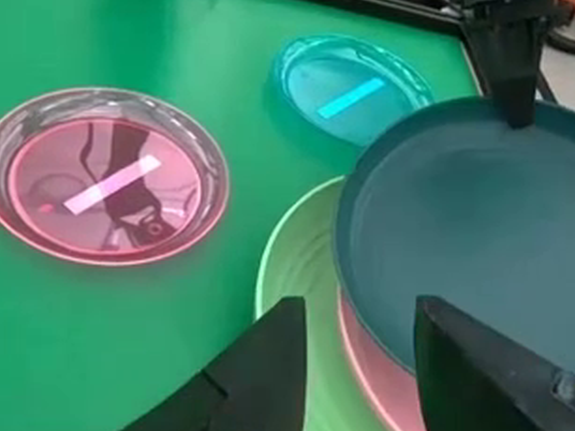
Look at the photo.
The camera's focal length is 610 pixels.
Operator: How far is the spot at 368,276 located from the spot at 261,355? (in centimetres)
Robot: approx. 24.2 centimetres
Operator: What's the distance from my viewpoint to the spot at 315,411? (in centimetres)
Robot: approx. 30.2 centimetres
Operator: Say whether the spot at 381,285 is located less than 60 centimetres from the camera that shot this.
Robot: yes
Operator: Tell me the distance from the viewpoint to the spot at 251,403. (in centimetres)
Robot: approx. 6.6 centimetres
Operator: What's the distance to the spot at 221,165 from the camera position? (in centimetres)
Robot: approx. 42.9 centimetres
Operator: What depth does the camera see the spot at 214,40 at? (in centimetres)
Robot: approx. 54.5 centimetres
